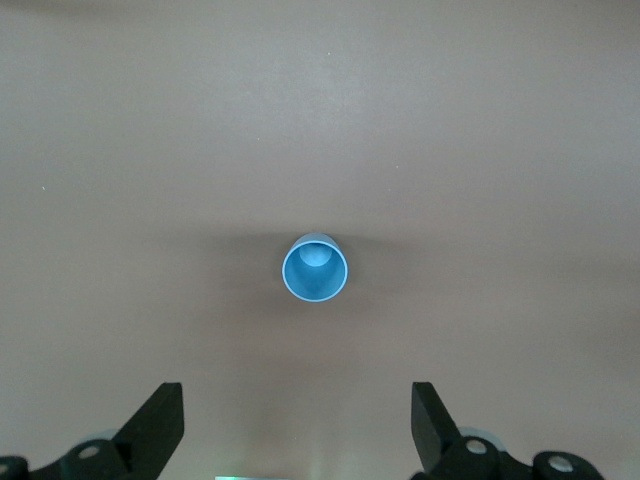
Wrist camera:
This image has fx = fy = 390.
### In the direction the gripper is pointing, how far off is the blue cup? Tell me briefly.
Close to 410 millimeters.

